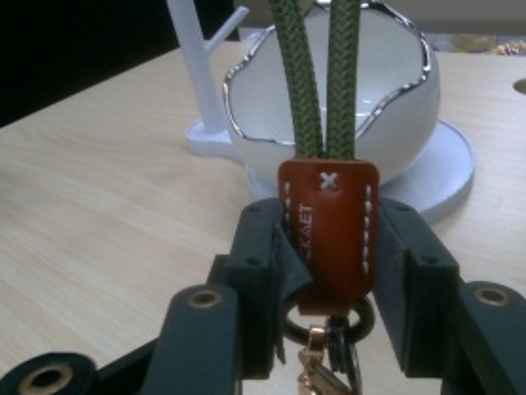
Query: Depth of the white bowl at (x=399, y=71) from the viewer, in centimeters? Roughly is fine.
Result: about 27 centimeters
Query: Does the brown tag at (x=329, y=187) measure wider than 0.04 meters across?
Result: nope
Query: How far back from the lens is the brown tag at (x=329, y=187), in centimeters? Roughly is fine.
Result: about 8 centimeters
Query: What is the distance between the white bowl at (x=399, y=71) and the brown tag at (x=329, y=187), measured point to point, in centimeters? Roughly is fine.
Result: about 21 centimeters
